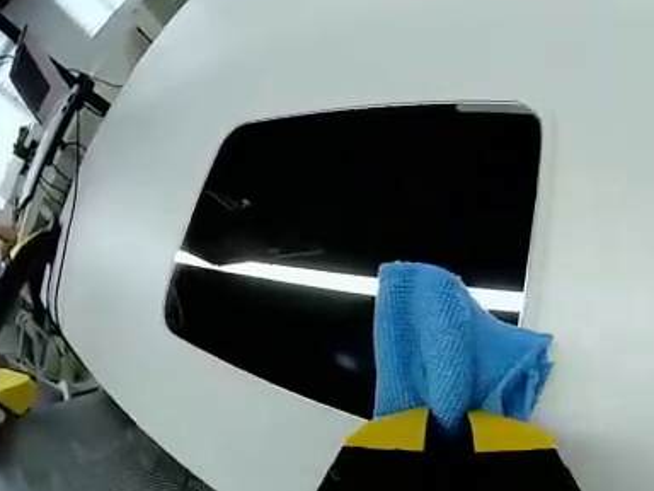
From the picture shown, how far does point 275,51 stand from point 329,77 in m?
0.10

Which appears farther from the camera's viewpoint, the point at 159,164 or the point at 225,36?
the point at 225,36

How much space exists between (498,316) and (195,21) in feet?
2.29

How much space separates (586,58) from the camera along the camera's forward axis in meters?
0.14

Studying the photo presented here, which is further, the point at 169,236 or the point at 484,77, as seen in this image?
the point at 169,236

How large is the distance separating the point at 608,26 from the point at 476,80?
0.10m

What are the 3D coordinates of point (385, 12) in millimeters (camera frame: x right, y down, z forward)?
(35, -187, 243)

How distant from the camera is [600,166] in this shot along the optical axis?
0.12 metres

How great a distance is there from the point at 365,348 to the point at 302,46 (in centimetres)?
25.5

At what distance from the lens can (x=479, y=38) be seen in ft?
0.60

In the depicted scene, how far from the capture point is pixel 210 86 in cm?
34.4

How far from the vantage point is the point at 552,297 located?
115mm

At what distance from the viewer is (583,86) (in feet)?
0.45

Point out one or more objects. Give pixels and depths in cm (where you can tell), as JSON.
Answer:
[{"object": "blue cleaning cloth", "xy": [452, 357], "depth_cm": 10.0}, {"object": "dark rectangular mirror", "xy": [367, 229]}]

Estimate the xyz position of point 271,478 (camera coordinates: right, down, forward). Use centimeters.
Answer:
(-3.6, 11.5, 15.4)

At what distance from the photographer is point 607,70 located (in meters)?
0.13

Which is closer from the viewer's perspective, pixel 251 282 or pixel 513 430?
pixel 513 430

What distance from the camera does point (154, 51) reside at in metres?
0.62
